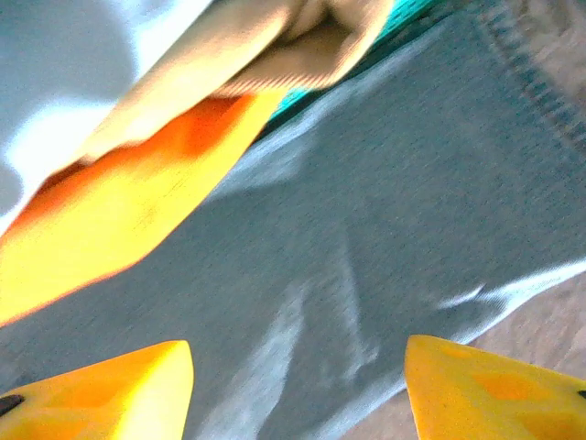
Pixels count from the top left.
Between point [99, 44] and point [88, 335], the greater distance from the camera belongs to point [88, 335].
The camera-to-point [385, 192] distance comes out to 9.5 inches.
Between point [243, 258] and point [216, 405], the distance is 4.1 inches.
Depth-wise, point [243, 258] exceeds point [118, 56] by 6.0 inches.
